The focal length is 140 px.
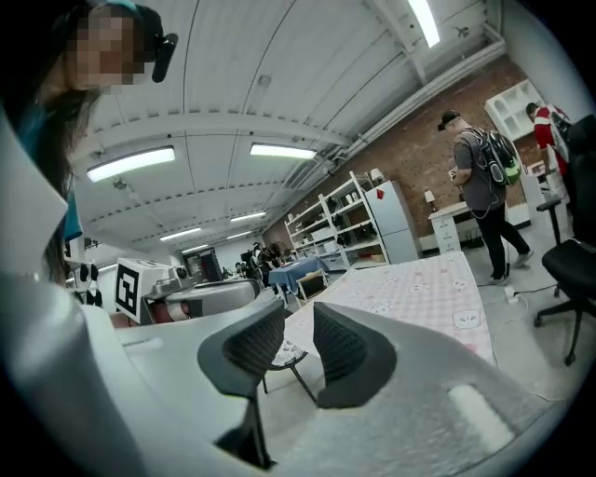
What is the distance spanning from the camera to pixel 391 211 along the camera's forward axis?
79.78 inches

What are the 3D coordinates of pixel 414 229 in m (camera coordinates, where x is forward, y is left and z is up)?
(2.092, -2.028, 0.039)

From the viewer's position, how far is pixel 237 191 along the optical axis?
315.6 centimetres

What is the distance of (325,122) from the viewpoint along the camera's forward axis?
204.5 centimetres

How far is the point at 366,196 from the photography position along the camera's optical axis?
231.6 cm

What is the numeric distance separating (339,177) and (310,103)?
77.63 inches

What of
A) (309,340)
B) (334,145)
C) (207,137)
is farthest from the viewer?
(334,145)

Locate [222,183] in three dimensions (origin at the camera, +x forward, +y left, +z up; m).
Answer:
(2.712, 1.678, 1.049)

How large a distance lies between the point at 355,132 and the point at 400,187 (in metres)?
1.483

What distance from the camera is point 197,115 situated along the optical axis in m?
1.090

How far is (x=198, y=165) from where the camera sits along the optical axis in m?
1.924

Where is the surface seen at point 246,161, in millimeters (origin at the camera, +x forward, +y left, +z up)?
(2386, 1010, 1316)

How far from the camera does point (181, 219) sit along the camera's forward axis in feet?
10.690

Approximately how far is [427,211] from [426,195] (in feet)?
1.023

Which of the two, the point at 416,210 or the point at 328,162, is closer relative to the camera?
the point at 416,210

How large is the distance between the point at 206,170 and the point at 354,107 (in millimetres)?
2768

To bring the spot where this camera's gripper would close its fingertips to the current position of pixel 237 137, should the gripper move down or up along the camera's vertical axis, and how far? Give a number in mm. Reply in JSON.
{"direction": "up", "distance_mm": 1452}

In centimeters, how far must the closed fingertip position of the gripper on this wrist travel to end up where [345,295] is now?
66.9

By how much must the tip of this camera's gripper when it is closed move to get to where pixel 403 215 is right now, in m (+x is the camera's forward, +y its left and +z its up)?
(1.777, -1.602, 0.303)

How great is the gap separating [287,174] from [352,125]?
1894 mm

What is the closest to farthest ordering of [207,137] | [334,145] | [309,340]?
[309,340]
[207,137]
[334,145]

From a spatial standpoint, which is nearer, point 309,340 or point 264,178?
point 309,340

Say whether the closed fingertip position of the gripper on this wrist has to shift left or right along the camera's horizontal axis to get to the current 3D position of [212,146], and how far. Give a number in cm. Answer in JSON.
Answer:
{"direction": "left", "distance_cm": 129.5}

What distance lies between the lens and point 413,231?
2.016m

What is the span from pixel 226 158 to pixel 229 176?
1.738 feet

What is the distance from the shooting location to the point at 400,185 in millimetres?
2258

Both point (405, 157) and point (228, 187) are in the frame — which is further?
point (228, 187)
